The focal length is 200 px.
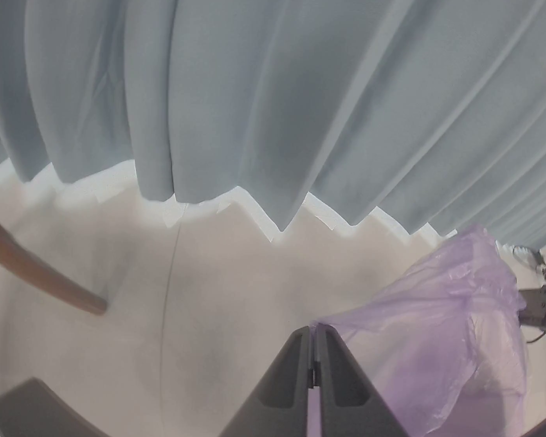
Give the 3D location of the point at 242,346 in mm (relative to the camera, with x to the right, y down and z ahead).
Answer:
(-53, 195, 281)

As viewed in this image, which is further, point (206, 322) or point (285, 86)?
point (206, 322)

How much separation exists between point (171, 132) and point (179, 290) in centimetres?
23.4

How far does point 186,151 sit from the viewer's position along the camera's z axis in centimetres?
28.2

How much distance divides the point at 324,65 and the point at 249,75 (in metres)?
0.10

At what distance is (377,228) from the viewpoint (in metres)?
0.52

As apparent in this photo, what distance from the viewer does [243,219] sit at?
0.42m

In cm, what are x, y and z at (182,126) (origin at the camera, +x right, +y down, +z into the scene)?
(-12.3, -12.0, 24.8)

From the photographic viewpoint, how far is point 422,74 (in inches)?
8.52

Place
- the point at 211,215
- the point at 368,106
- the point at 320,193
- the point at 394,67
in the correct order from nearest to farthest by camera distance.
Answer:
the point at 394,67
the point at 368,106
the point at 211,215
the point at 320,193

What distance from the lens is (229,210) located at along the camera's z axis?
0.43 meters

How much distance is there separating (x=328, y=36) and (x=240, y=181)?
30.0 cm

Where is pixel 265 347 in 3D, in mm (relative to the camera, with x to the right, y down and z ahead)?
(-18, 203, 287)

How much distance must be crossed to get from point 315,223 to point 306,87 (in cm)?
30.6

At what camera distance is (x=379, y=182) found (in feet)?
1.18

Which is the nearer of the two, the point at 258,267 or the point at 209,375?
the point at 209,375

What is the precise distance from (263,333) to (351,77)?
0.37 metres

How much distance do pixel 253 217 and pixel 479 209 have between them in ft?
2.14

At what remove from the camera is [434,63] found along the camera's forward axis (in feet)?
0.64

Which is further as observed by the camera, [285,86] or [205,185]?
[205,185]

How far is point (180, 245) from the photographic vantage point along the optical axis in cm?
35.2

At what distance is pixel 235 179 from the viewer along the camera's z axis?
15.90 inches

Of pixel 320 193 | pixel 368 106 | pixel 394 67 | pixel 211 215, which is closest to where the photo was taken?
pixel 394 67
